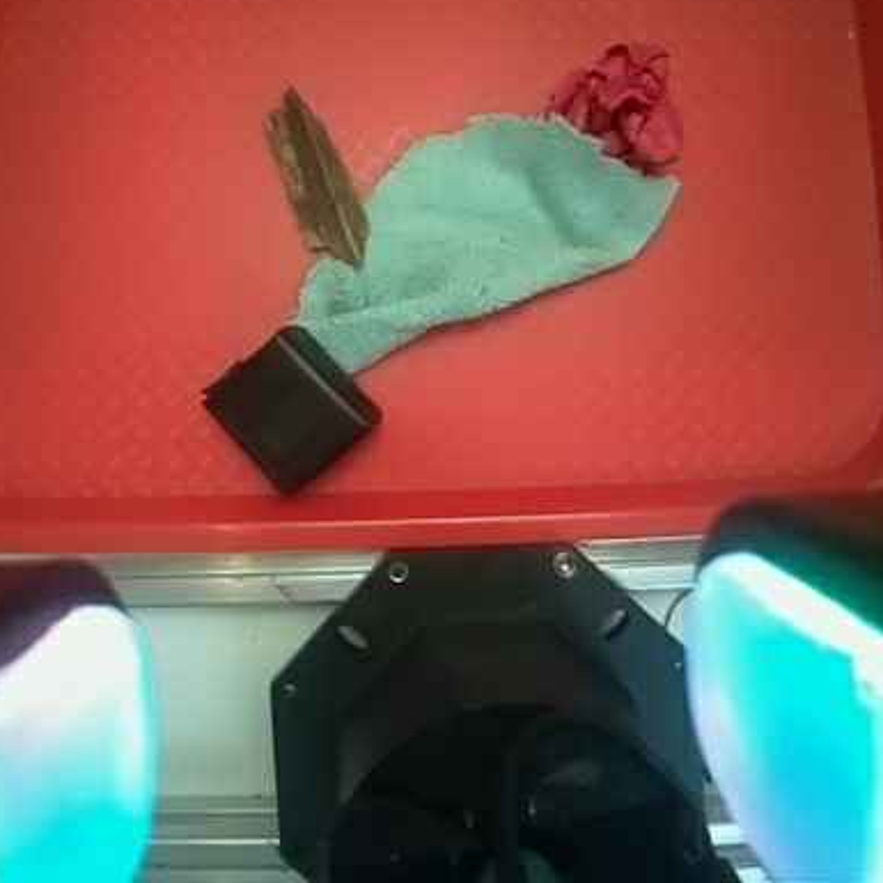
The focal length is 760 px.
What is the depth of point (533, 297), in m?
0.289
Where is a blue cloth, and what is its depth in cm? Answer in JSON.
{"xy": [496, 232], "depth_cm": 28.3}
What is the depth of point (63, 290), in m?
0.289
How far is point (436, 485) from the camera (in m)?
0.285
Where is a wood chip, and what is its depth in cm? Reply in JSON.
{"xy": [315, 177], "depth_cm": 28.0}
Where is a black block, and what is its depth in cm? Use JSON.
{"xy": [292, 409], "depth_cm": 26.5}
